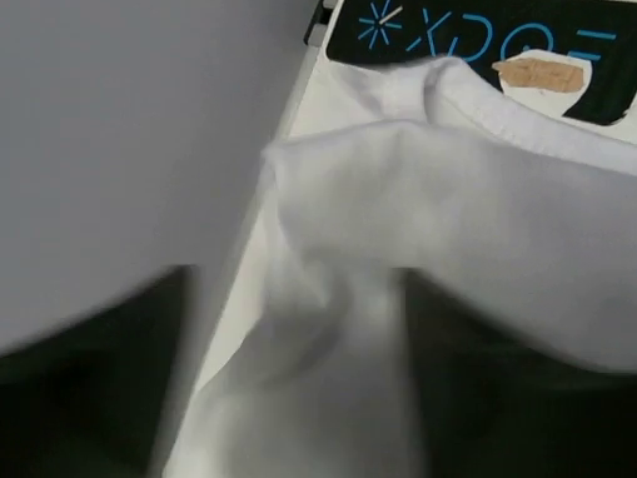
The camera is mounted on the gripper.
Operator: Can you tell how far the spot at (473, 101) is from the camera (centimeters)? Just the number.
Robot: 15.4
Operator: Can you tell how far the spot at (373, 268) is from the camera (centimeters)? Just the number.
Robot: 17.0
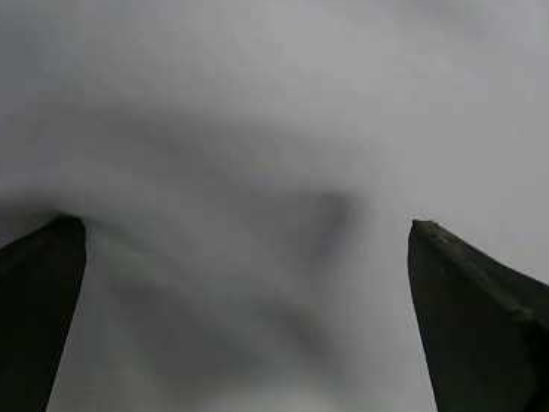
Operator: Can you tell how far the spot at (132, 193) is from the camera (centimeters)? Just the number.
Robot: 15.2
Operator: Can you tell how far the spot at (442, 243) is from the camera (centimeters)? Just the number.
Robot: 12.4
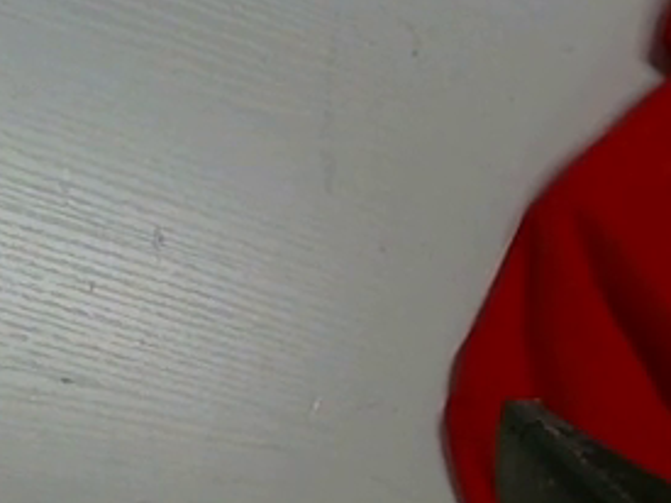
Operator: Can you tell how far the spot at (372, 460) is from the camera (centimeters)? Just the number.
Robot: 31.5
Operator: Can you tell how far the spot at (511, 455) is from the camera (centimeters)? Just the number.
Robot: 14.0
